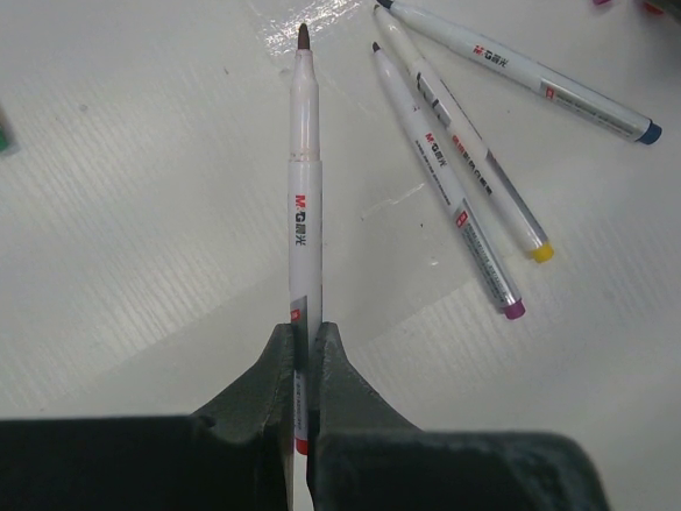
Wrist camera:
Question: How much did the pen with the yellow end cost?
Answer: The photo can't tell me what that pen cost.

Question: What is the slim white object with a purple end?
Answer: A marker pen

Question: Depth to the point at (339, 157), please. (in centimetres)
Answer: 19.4

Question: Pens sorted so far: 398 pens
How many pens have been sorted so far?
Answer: So far, 398 pens have been sorted.

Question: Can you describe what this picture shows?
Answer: A dark gripper holds a white marker with a red end above a pale surface, where other white markers with blue, yellow and purple ends lie.

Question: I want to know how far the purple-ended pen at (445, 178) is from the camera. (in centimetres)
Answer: 19.0

